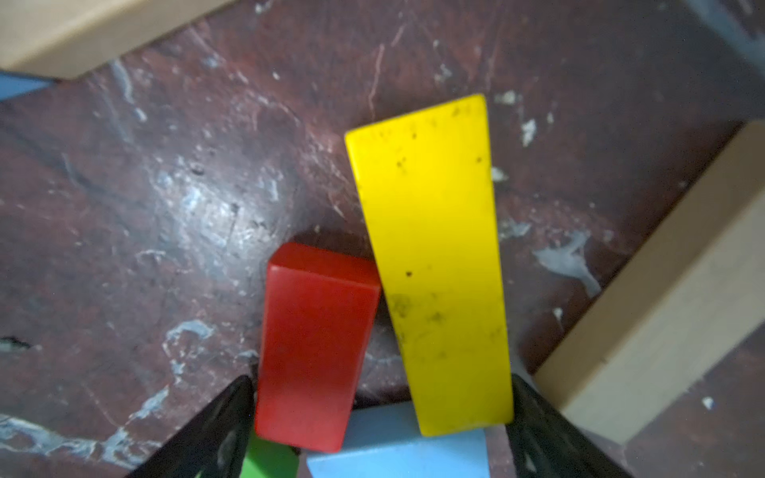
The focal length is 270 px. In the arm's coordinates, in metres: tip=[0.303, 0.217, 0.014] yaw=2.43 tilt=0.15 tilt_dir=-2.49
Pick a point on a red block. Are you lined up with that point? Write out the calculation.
Red block: pixel (322, 286)
Spot straight below the gripper: (377, 379)
Error right in the picture ≈ -0.014 m
Error up in the picture ≈ 0.046 m
Picture right, in the arm's axes = (cos(yaw), sin(yaw)) = (cos(2.43), sin(2.43)) = (-0.757, 0.653)
Picture up, in the arm's axes = (-sin(yaw), cos(yaw)) = (-0.653, -0.757)
Move = error right × picture right + error up × picture up = -0.014 × (-0.757, 0.653) + 0.046 × (-0.653, -0.757) = (-0.019, -0.044) m
Target = tip + move = (0.303, 0.217) + (-0.019, -0.044) = (0.284, 0.173) m
Length of the move = √((-0.019)² + (-0.044)²) = 0.048 m
Lined up (within 0.02 m)? 0.048 ≥ 0.02, so no
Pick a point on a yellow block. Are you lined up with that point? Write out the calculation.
Yellow block: pixel (420, 158)
Spot straight below the gripper: (377, 379)
Error right in the picture ≈ 0.008 m
Error up in the picture ≈ 0.075 m
Picture right, in the arm's axes = (cos(yaw), sin(yaw)) = (cos(2.43), sin(2.43)) = (-0.757, 0.653)
Picture up, in the arm's axes = (-sin(yaw), cos(yaw)) = (-0.653, -0.757)
Move = error right × picture right + error up × picture up = 0.008 × (-0.757, 0.653) + 0.075 × (-0.653, -0.757) = (-0.055, -0.052) m
Target = tip + move = (0.303, 0.217) + (-0.055, -0.052) = (0.248, 0.165) m
Length of the move = √((-0.055)² + (-0.052)²) = 0.076 m
Lined up (within 0.02 m)? 0.076 ≥ 0.02, so no
